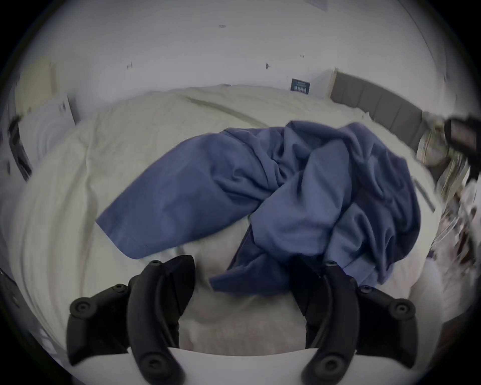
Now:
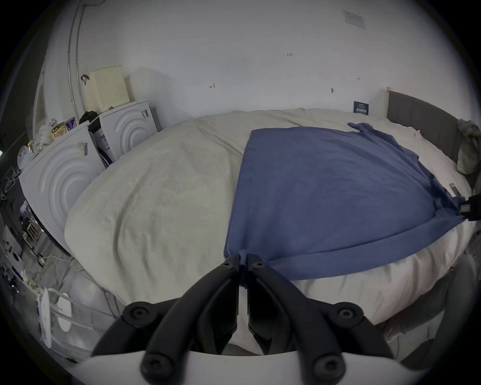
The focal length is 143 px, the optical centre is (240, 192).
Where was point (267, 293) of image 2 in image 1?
on the gripper
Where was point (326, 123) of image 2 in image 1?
[239, 98]
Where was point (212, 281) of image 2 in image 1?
on the gripper
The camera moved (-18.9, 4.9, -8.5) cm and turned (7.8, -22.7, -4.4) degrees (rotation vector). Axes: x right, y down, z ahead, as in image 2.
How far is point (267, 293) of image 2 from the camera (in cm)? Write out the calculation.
In image 1: it moves with the camera, so can't triangulate
Depth ≈ 6.0 cm
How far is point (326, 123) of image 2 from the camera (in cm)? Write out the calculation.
In image 1: (239, 98)
Lens distortion: too large to triangulate
Depth ≈ 51.4 cm
